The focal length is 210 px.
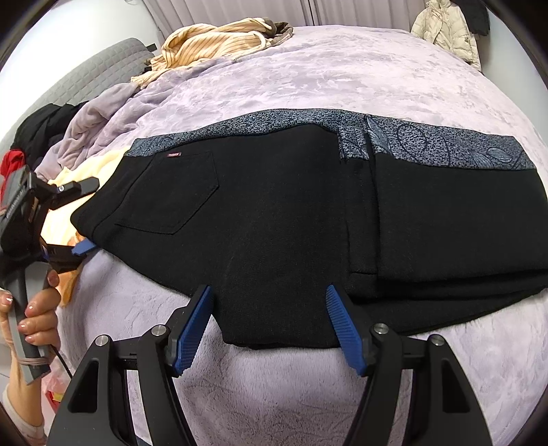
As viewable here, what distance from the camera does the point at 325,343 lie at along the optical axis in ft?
0.330

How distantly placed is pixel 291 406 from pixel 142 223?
7.76 inches

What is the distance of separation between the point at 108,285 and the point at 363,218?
240mm

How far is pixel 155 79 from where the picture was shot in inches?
19.75

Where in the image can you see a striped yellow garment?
(212, 45)

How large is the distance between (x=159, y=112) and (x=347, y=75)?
412 mm

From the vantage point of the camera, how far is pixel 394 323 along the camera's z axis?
0.089 meters

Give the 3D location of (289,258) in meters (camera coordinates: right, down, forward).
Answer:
(0.012, 0.014, 0.118)

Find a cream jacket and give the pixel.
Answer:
(445, 27)

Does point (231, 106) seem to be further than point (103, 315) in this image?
Yes

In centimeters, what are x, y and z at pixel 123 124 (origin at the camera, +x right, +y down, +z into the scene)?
(-42.5, -31.9, 44.4)

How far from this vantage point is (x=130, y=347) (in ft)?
0.210

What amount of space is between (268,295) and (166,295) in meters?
0.088

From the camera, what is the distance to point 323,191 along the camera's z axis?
14.1 cm

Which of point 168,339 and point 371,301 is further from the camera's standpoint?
point 371,301

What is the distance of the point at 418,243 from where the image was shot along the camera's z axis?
0.287 feet

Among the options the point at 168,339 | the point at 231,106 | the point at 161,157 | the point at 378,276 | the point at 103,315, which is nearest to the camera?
the point at 168,339

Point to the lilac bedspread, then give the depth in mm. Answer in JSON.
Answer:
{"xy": [342, 79], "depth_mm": 259}

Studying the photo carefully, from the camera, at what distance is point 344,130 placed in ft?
0.522

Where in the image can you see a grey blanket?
(99, 126)

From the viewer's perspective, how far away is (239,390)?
0.328ft
